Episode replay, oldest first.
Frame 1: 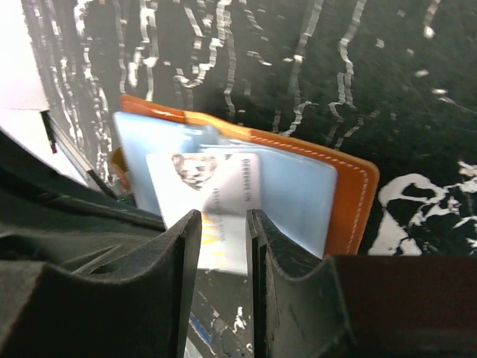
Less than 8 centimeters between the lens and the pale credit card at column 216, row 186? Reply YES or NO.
NO.
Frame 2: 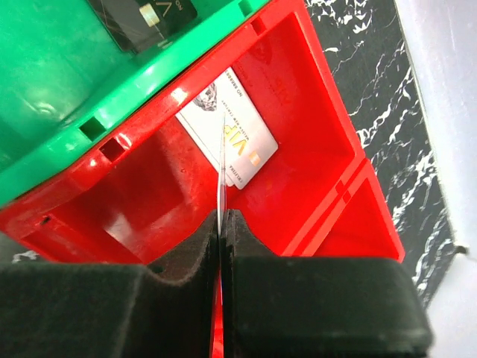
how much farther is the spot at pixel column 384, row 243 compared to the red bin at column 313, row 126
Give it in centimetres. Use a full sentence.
Relative to the red bin at column 313, row 126, the spot at pixel column 384, row 243 is further back by 4.1 centimeters.
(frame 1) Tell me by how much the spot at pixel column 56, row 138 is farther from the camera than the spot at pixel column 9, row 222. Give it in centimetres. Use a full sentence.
The spot at pixel column 56, row 138 is more remote from the camera than the spot at pixel column 9, row 222 by 44.5 centimeters.
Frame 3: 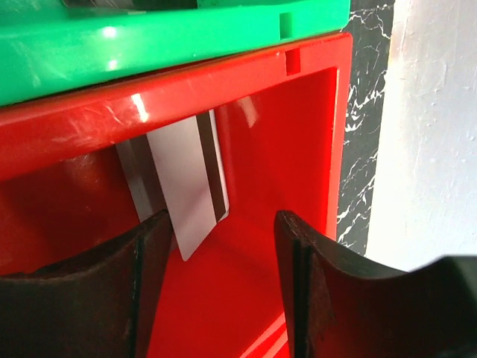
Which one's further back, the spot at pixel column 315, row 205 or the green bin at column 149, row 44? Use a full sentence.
In this photo, of the spot at pixel column 315, row 205 and the green bin at column 149, row 44, the more distant one is the spot at pixel column 315, row 205.
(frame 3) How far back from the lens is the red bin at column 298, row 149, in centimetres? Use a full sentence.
The depth of the red bin at column 298, row 149 is 13.0 centimeters.
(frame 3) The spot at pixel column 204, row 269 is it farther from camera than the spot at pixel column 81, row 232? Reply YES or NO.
YES.
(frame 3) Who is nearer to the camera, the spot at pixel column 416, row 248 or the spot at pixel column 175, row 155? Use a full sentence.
Comparing how far the spot at pixel column 416, row 248 and the spot at pixel column 175, row 155 are from the camera, the nearer is the spot at pixel column 175, row 155.
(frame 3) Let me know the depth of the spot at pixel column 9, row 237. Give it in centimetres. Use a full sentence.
The z-distance from the camera to the spot at pixel column 9, row 237 is 11.5 centimeters.
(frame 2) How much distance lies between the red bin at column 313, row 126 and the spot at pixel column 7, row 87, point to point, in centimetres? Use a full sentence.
Taking depth into account, the red bin at column 313, row 126 and the spot at pixel column 7, row 87 are 17.9 centimeters apart.
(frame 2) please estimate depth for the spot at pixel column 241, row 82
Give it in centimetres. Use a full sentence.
Relative to the camera, the spot at pixel column 241, row 82 sits at a depth of 22.1 centimeters.
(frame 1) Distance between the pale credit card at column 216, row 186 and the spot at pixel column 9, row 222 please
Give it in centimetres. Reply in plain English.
Straight-line distance, the pale credit card at column 216, row 186 to the spot at pixel column 9, row 222: 9.3 centimeters.
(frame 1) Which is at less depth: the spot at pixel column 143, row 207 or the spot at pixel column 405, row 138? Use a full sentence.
Looking at the spot at pixel column 143, row 207 and the spot at pixel column 405, row 138, the camera sits closer to the spot at pixel column 405, row 138.
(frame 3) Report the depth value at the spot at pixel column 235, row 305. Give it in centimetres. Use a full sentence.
Along the camera's viewing axis, the spot at pixel column 235, row 305 is 16.1 centimeters out.
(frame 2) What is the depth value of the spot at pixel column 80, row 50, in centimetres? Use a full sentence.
The camera sees the spot at pixel column 80, row 50 at a depth of 16.4 centimeters.
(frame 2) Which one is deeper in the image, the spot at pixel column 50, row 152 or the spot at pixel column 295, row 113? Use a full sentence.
Of the two, the spot at pixel column 295, row 113 and the spot at pixel column 50, row 152, the farther is the spot at pixel column 295, row 113.
